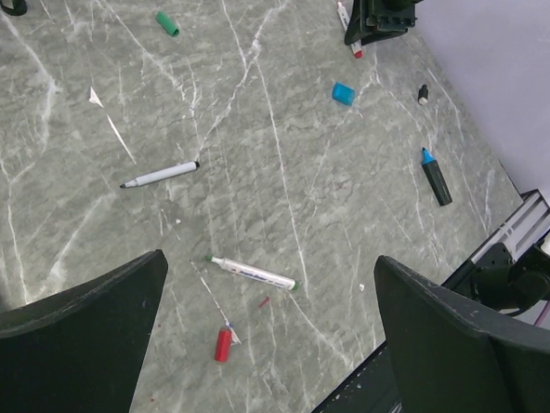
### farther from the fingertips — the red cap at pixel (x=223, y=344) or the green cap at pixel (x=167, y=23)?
the green cap

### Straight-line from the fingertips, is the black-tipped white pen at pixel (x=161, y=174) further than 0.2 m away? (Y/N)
Y

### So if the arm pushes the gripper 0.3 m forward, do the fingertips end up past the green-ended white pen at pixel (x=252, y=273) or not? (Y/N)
Y

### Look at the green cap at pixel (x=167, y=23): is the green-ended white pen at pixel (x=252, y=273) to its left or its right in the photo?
right

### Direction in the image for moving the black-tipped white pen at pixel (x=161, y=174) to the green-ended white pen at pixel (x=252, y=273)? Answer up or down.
down

